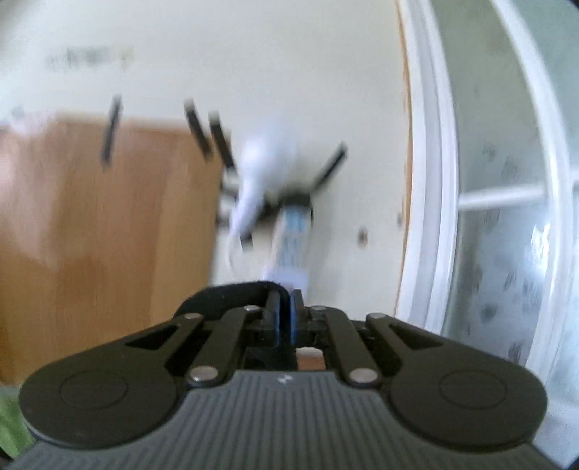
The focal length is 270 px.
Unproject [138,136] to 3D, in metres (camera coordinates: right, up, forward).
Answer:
(-0.334, 0.222, 0.505)

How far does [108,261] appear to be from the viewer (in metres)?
0.478

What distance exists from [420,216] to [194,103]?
73.8cm

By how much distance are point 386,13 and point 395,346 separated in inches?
54.64

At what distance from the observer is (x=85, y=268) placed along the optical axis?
0.458 metres

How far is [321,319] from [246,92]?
25.08 inches

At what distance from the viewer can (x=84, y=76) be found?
443 mm

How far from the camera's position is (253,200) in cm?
52.7

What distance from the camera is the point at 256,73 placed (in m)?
0.607

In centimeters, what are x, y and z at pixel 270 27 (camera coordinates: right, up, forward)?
(-5.1, 62.9, 63.6)

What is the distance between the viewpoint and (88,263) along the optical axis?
0.461 m

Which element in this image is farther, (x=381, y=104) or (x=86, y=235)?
(x=381, y=104)

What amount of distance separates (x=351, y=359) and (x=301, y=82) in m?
0.740

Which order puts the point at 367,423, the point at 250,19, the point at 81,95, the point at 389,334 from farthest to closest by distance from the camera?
the point at 250,19 > the point at 81,95 > the point at 389,334 > the point at 367,423

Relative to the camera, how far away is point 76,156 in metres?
0.453

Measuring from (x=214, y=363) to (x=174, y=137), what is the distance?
0.584 m

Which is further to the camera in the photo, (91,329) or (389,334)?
(91,329)

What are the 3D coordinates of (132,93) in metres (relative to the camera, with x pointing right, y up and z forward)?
(-0.366, 0.335, 0.494)

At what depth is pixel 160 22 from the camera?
1.694 ft

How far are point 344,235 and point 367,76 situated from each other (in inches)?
21.38

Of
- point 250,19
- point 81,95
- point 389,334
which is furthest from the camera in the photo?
point 250,19

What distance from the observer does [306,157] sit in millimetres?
638
